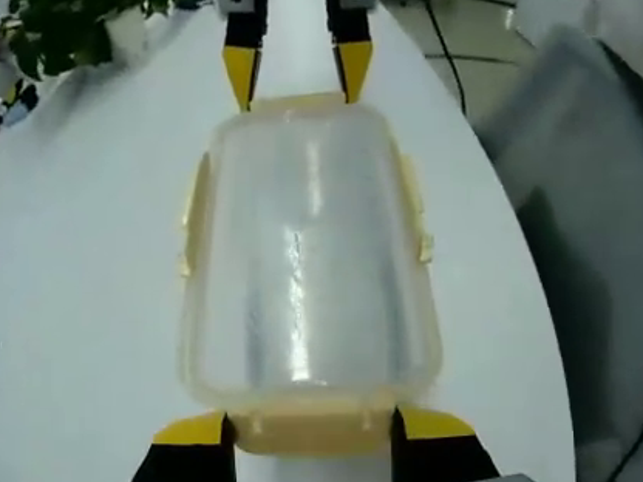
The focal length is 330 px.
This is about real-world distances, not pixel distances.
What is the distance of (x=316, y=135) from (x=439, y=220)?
0.135m

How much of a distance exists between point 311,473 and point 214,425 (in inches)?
5.53

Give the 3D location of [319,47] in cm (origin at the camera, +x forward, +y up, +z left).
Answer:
(44.1, 29.9, 0.1)

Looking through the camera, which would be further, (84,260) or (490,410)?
(84,260)

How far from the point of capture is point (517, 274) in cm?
24.5

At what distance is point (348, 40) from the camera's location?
0.176 m

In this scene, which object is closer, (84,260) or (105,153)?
(84,260)

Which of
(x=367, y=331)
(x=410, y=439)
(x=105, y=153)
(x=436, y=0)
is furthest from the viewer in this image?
(x=436, y=0)

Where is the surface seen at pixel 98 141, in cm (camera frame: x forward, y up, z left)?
(38.3, 15.1, 32.3)

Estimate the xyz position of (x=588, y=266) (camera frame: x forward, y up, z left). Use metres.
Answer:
(0.230, -0.019, -0.249)

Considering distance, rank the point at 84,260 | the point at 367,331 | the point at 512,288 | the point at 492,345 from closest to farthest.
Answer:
the point at 367,331 → the point at 492,345 → the point at 512,288 → the point at 84,260

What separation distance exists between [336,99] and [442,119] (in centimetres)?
19.0

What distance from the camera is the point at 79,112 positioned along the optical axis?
1.456 feet

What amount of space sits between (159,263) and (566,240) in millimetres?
387

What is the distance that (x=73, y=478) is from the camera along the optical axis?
0.556 feet

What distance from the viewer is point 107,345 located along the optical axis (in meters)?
0.235

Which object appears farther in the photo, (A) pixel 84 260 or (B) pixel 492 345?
(A) pixel 84 260

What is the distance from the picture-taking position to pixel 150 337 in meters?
0.238

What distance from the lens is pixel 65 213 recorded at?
31.9 centimetres

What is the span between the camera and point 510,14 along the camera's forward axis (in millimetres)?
2342

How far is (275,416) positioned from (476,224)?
24.1 cm

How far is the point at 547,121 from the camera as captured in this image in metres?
0.262

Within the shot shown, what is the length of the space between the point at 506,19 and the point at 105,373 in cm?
367.0
